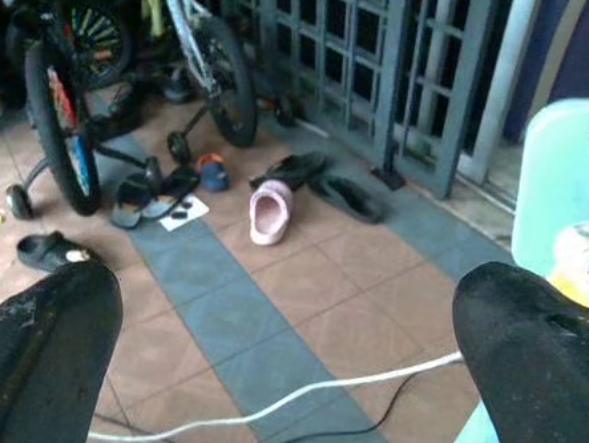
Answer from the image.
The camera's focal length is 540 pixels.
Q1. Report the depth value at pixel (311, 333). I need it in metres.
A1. 1.068 m

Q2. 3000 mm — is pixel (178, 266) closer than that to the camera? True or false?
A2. True

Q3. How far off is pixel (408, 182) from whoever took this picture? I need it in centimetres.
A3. 140.8 cm

